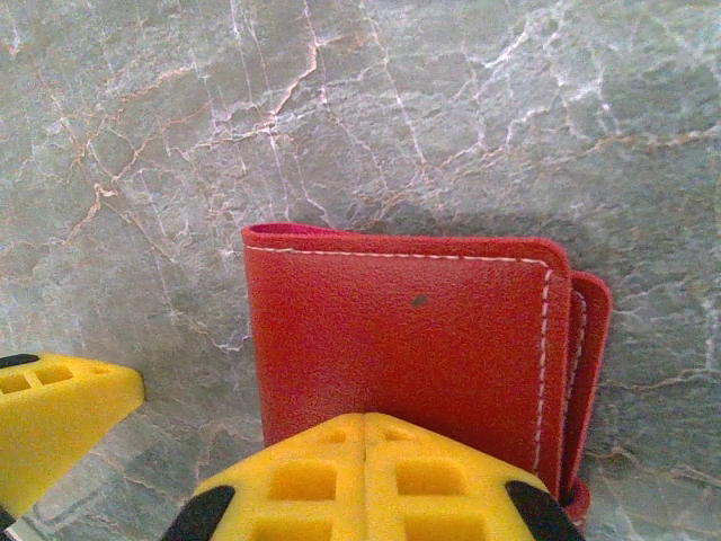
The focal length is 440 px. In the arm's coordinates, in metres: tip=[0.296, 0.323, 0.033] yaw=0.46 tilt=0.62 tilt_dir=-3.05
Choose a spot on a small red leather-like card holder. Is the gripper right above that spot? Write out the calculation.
Small red leather-like card holder: at (456, 337)
Where the gripper would land: (404, 398)
Offset right in the picture ≈ 0.017 m
Offset up in the picture ≈ 0.024 m
Picture right, in the arm's axes = (cos(yaw), sin(yaw)) = (cos(0.46), sin(0.46)) = (0.896, 0.444)
Picture up, in the arm's axes = (-sin(yaw), cos(yaw)) = (-0.444, 0.896)
Move = offset right × picture right + offset up × picture up = 0.017 × (0.896, 0.444) + 0.024 × (-0.444, 0.896) = (0.005, 0.029) m
Target = tip + move = (0.296, 0.323) + (0.005, 0.029) = (0.301, 0.352) m
Distance to move = √(0.005² + 0.029²) = 0.029 m
Lined up (within 0.02 m)? 0.029 ≥ 0.02, so no
